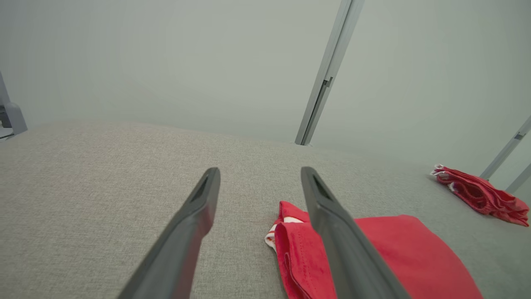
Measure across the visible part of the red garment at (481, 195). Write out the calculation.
Real span ≈ 6.0 cm
Opposite edges: (474, 209), (489, 182)
Span in the image = √((489 - 474)² + (209 - 182)²) = 31 px
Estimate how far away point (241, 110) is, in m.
0.693
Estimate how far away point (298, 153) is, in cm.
43.3
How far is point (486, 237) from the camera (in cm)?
32.1
